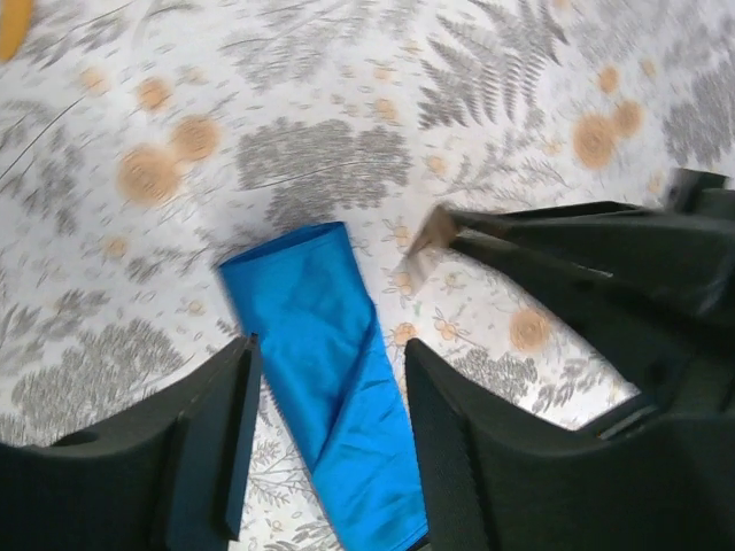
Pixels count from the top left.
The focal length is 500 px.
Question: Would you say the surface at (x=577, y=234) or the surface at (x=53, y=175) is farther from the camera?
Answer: the surface at (x=53, y=175)

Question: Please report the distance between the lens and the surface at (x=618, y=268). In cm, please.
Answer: 15.4 cm

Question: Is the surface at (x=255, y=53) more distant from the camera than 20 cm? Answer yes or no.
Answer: yes

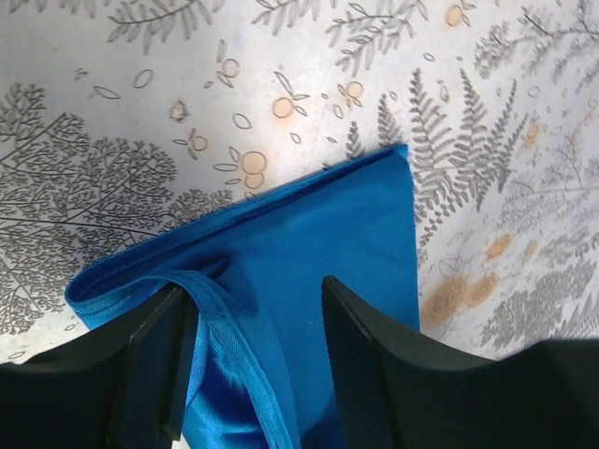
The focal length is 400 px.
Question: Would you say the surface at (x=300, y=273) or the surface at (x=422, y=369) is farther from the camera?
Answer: the surface at (x=300, y=273)

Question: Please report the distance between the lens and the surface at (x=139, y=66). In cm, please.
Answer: 12.3 cm

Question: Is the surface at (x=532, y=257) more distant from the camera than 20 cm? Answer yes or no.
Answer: yes

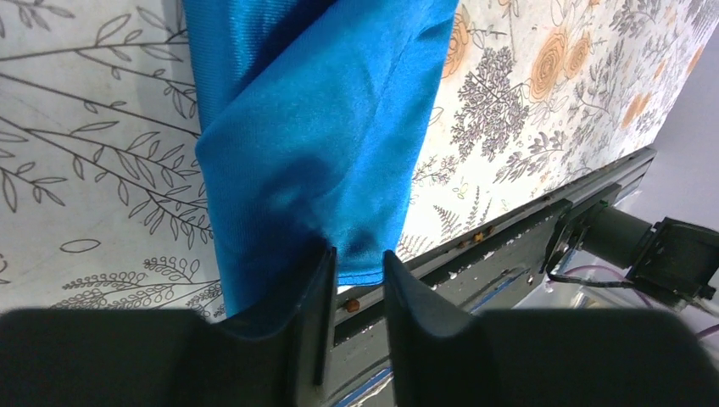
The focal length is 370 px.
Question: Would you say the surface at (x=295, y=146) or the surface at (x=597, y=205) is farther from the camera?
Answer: the surface at (x=597, y=205)

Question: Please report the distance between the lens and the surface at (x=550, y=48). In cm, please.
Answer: 21.2 cm

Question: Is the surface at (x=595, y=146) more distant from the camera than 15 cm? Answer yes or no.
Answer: yes

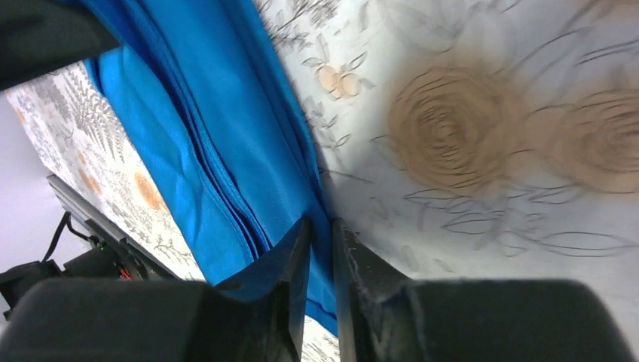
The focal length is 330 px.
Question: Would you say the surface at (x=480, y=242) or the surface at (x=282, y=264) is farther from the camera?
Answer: the surface at (x=480, y=242)

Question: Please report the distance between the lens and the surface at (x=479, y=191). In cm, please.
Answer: 10.3 cm

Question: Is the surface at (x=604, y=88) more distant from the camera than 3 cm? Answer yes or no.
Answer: yes

